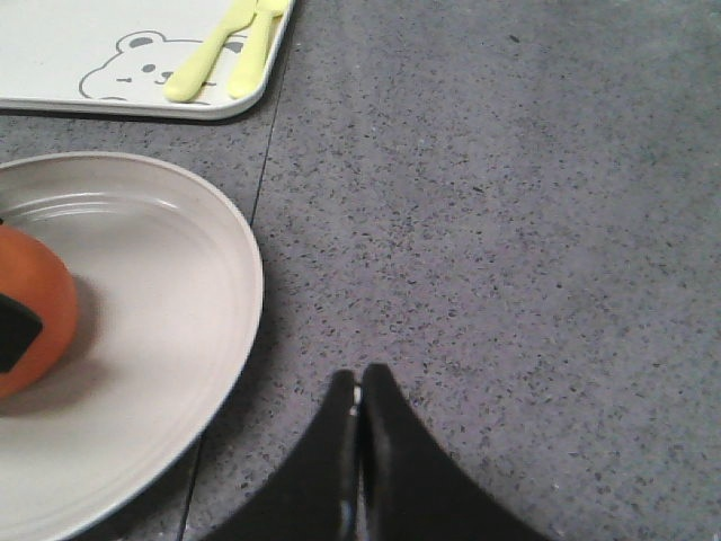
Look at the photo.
[INFO] distance the plate seen at (169, 338) to the point at (624, 55): 37.6 centimetres.
[INFO] deeper of the point at (372, 142) and the plate seen at (169, 338): The point at (372, 142).
[INFO] the point at (695, 263) depth value: 28.2 centimetres.
[INFO] distance from camera to the point at (327, 454): 8.0 centimetres.
